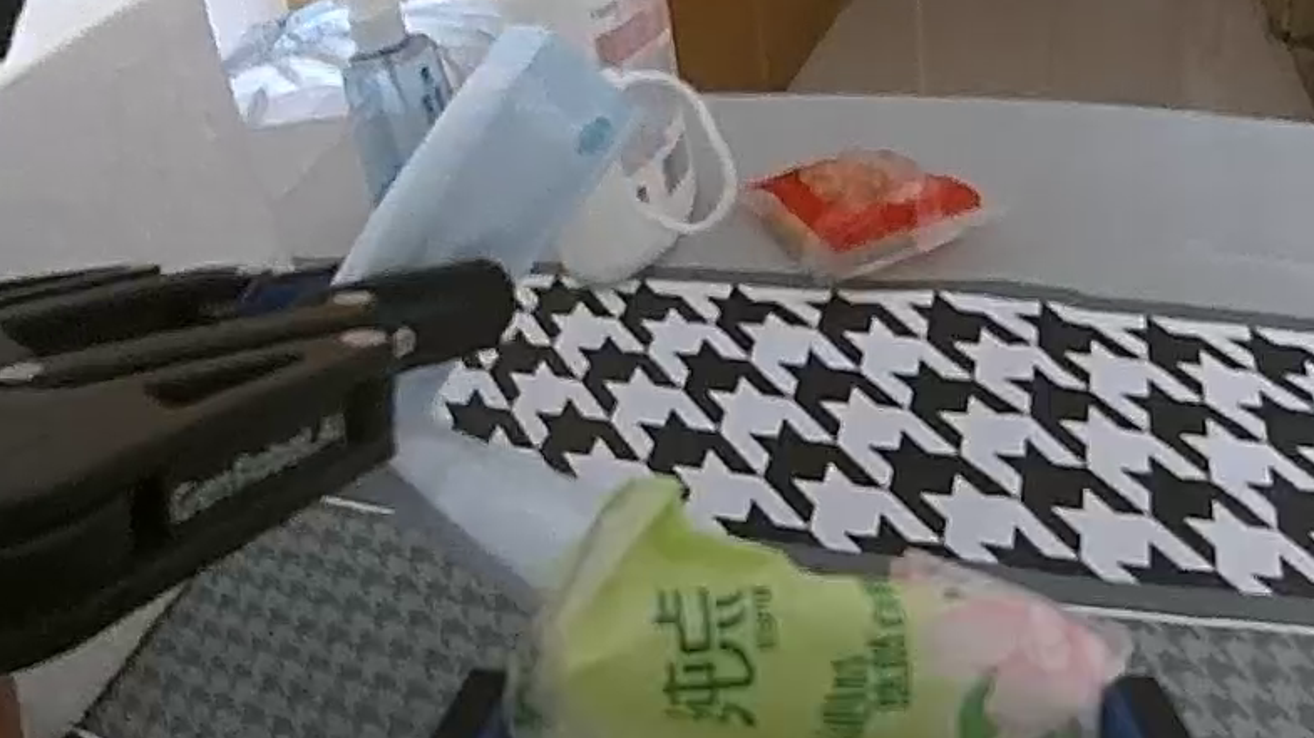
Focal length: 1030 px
A robot reported the green tissue pack @ column 794, row 673 as the more distant object compared with the red snack packet @ column 861, row 205. Was that report accurate?
no
If the green tissue pack @ column 794, row 673 and the red snack packet @ column 861, row 205 swapped places, would the green tissue pack @ column 794, row 673 look smaller to the camera afterward?
yes
